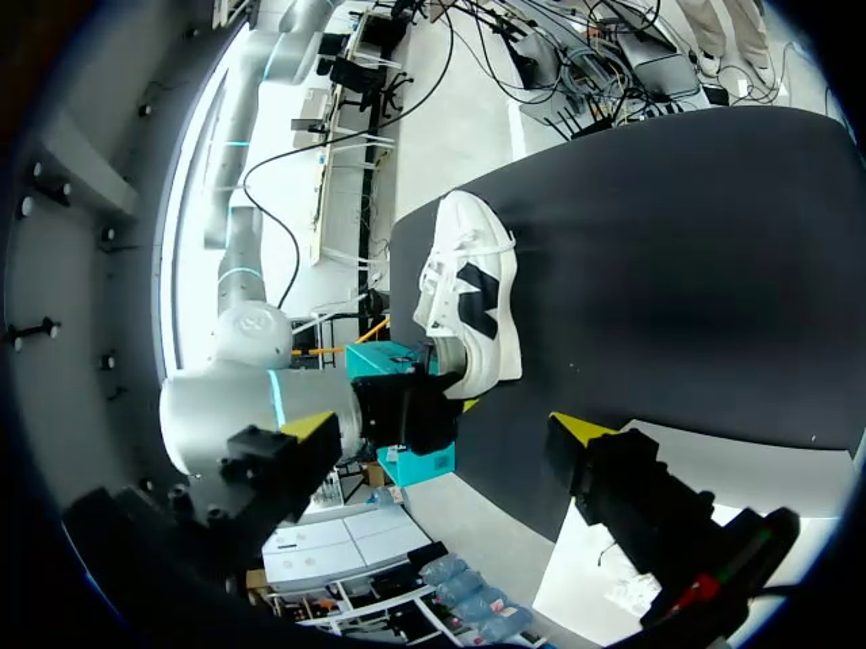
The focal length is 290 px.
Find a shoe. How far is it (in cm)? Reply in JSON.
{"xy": [470, 269], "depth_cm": 35.3}
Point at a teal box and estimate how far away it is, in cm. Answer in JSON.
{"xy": [386, 357], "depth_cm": 71.9}
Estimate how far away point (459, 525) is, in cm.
201.3
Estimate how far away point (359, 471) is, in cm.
342.2
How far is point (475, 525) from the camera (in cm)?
182.2
